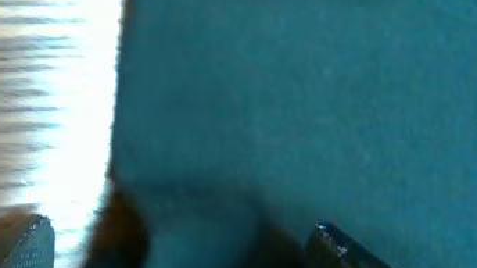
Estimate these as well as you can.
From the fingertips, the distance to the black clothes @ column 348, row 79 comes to 0.070m.
